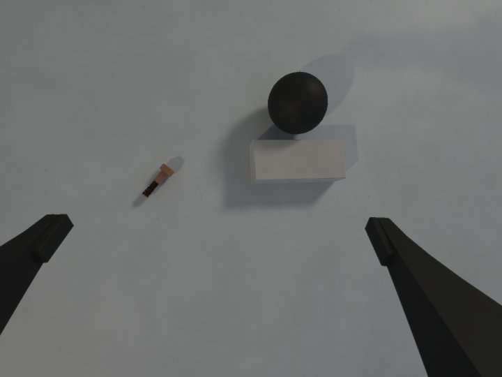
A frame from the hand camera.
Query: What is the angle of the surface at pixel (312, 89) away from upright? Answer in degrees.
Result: 80°
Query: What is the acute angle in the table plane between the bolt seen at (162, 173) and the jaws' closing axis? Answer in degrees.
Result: 53°
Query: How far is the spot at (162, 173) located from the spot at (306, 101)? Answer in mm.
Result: 153 millimetres
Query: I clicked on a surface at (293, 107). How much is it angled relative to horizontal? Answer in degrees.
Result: 39°
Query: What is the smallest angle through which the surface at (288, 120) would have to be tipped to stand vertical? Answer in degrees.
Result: 25°
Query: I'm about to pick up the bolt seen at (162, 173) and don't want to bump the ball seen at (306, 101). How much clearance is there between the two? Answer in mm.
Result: 113 millimetres
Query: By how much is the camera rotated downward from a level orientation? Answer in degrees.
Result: 79°
